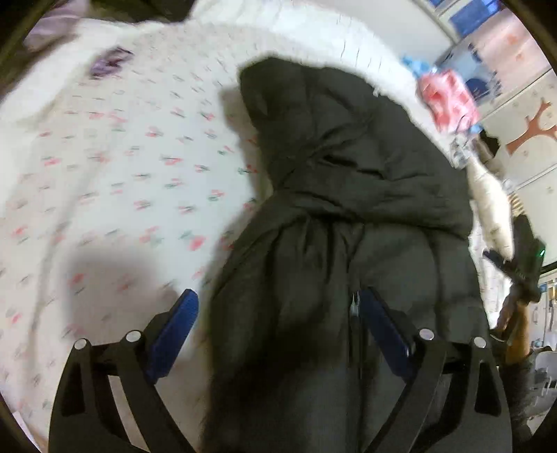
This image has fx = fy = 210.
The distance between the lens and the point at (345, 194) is 0.177 m.
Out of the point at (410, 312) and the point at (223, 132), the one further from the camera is the point at (223, 132).
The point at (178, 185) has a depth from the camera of 0.163 m.
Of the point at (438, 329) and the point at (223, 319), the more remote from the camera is the point at (438, 329).
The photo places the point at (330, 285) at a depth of 0.145 m.
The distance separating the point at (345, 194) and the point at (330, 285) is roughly 0.080 m.
